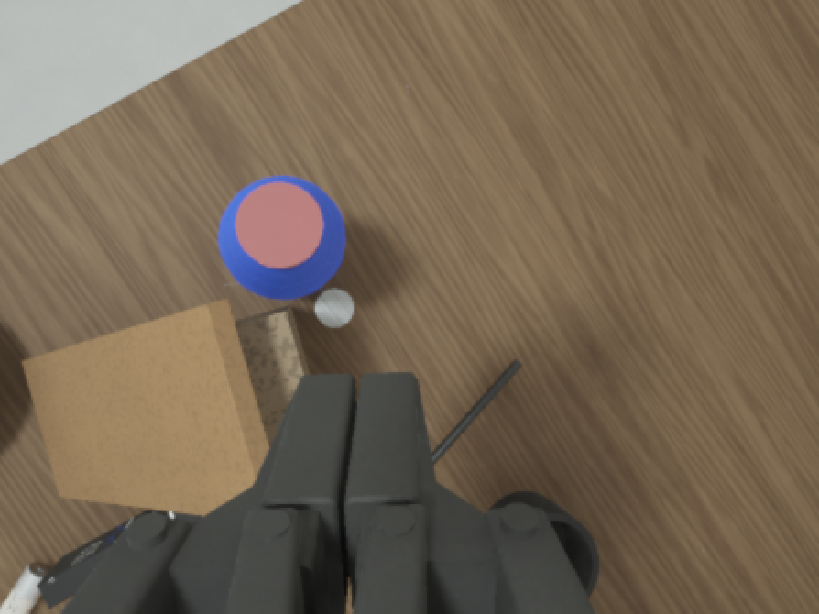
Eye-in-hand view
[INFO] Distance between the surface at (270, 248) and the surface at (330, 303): 16.5 cm
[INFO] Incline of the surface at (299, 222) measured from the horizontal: 0°
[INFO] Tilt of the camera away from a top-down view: 11°
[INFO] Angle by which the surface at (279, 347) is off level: 0°
